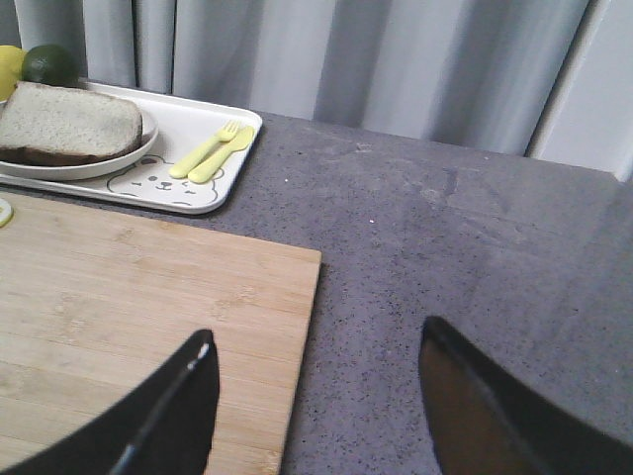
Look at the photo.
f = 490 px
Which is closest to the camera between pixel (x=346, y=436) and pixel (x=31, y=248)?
pixel (x=346, y=436)
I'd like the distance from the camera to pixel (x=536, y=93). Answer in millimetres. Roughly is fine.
685
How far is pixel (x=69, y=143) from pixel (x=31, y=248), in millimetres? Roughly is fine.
139
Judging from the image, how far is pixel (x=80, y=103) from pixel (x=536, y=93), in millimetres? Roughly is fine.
586
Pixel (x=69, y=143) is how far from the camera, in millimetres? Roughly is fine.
493
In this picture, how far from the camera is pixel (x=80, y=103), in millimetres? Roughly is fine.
529
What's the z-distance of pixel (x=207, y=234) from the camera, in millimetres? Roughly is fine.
443
